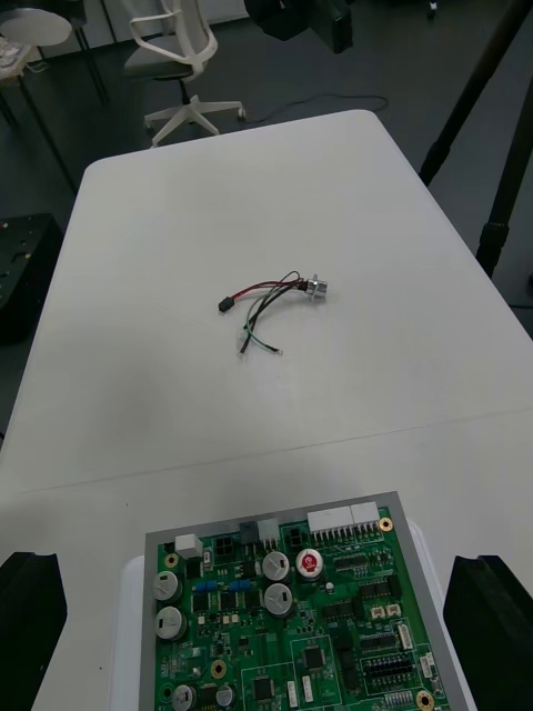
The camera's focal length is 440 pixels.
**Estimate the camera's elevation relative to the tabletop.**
474 millimeters

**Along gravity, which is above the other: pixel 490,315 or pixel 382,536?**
Pixel 382,536

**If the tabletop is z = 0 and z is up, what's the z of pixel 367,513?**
158 millimeters

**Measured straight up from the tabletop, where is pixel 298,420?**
0 millimeters

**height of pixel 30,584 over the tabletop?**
385 millimeters

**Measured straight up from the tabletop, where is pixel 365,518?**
158 millimeters

